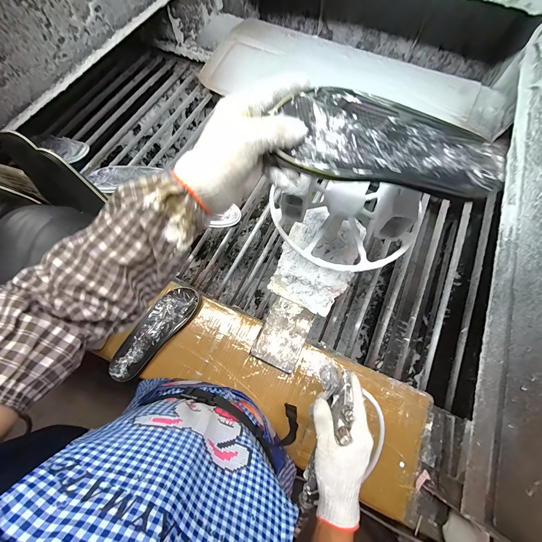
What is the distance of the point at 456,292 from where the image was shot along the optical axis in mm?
1027

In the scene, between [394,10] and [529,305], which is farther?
[394,10]

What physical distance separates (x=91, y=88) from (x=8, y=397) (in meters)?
1.284

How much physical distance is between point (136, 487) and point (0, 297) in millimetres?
207

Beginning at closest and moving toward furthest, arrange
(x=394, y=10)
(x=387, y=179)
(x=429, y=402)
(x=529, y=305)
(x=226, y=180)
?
(x=226, y=180) < (x=387, y=179) < (x=529, y=305) < (x=429, y=402) < (x=394, y=10)

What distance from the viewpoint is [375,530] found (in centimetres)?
106.4

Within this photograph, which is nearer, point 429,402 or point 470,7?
point 429,402

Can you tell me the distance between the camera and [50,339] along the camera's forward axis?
0.792 feet

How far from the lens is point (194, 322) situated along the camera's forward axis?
0.659m

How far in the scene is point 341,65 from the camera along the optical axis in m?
1.045

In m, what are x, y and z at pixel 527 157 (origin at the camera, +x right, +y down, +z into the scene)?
(0.653, -0.288, 0.656)

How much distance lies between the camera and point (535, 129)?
67.3cm

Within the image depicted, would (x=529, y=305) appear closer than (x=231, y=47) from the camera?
Yes

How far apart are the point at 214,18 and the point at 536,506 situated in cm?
176.3

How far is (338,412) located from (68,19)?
117.6cm

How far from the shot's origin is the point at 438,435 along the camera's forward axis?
56.6 centimetres

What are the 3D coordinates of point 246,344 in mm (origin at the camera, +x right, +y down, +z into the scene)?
(-60, 183, 638)

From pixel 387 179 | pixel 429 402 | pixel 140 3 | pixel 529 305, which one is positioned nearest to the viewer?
pixel 387 179

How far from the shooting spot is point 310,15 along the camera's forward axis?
137.7 cm

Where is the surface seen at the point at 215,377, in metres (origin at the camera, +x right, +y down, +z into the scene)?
(-0.132, 0.254, 0.612)

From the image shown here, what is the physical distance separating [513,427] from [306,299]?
1.360 feet

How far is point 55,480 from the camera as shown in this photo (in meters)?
0.198

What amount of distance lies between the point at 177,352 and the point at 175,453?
1.269ft
